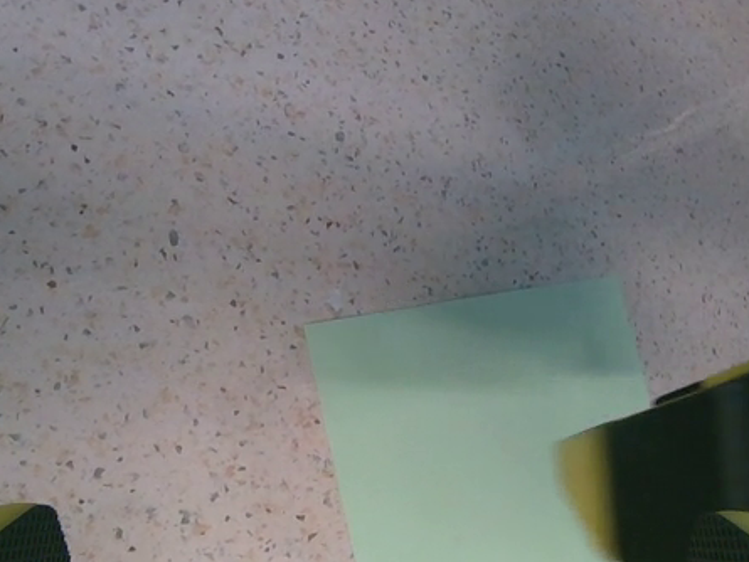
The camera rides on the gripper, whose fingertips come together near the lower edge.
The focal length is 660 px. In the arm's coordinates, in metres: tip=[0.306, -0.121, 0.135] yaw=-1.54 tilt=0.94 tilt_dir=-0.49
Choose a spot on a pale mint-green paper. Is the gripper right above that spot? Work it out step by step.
Pale mint-green paper: pixel (451, 399)
Spot straight below the gripper: (139, 519)
Error right in the picture ≈ 0.119 m
Error up in the picture ≈ 0.046 m
Picture right, in the arm's axes = (cos(yaw), sin(yaw)) = (cos(-1.54), sin(-1.54)) = (0.031, -1.000)
Picture up, in the arm's axes = (-sin(yaw), cos(yaw)) = (1.000, 0.031)
Move = error right × picture right + error up × picture up = 0.119 × (0.031, -1.000) + 0.046 × (1.000, 0.031) = (0.050, -0.118) m
Goal = tip + move = (0.306, -0.121) + (0.050, -0.118) = (0.356, -0.239) m
Distance to move = √(0.050² + (-0.118)²) = 0.128 m
Lined up (within 0.02 m)? 0.128 ≥ 0.02, so no
